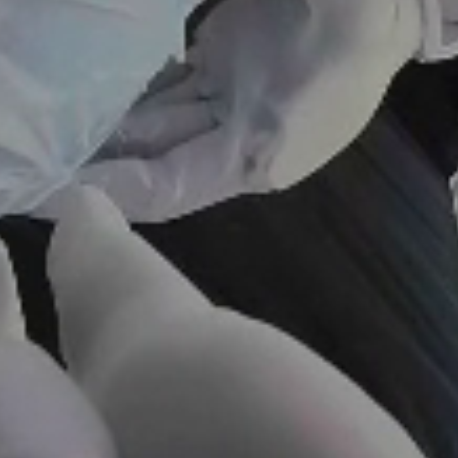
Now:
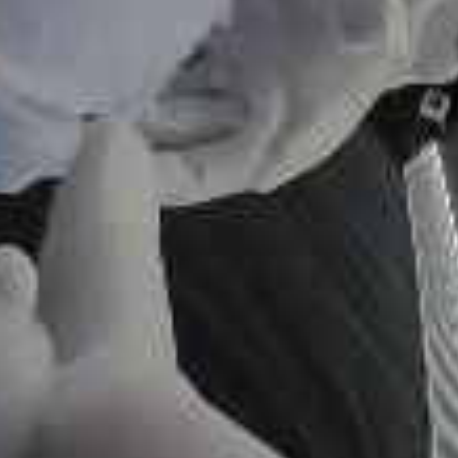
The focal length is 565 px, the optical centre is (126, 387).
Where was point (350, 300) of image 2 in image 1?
[407, 323]
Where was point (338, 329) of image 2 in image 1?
[396, 355]
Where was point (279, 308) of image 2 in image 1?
[334, 339]
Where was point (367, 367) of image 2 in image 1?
[429, 391]
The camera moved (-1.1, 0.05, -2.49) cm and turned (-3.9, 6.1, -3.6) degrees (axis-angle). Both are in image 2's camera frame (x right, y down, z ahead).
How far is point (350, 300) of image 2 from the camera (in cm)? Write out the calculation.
Match in image 1: (407, 323)
Lens distortion: too large to triangulate
Estimated depth: about 155.1 cm
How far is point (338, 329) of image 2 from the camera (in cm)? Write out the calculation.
Match in image 1: (396, 355)
Lens distortion: too large to triangulate
Estimated depth: about 143.7 cm
